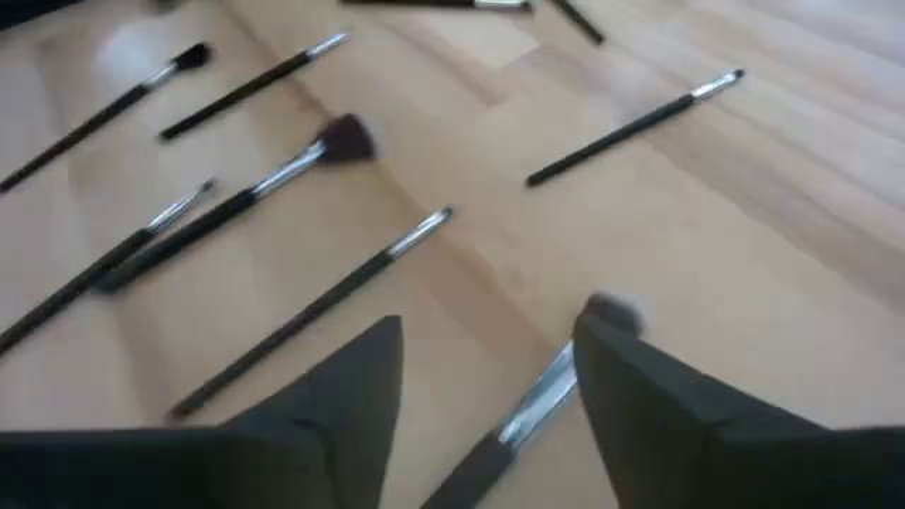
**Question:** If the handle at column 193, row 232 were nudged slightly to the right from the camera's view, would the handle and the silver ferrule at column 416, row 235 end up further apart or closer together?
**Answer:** closer together

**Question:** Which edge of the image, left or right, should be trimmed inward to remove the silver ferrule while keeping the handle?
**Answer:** right

